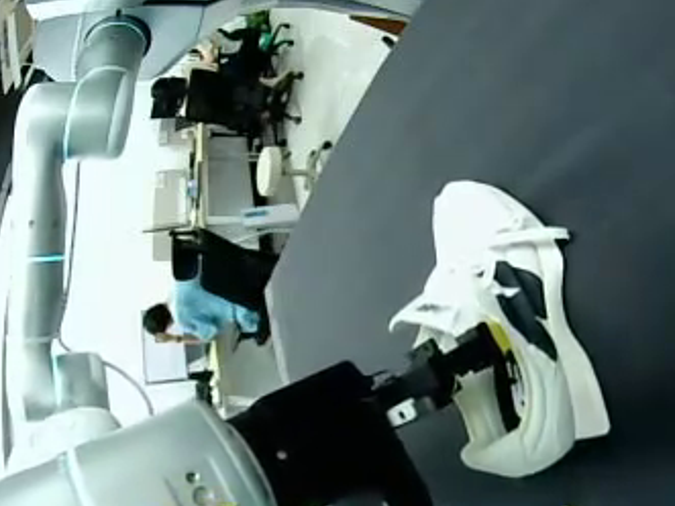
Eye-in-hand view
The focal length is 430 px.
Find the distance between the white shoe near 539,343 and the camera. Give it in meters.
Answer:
0.302 meters
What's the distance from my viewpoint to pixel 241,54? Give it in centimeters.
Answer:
410.1 centimeters
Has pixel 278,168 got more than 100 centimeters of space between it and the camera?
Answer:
yep
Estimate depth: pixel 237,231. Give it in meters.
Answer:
3.407 meters
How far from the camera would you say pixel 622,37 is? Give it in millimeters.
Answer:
279 millimeters
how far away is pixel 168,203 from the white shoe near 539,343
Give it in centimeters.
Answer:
402.0 centimeters
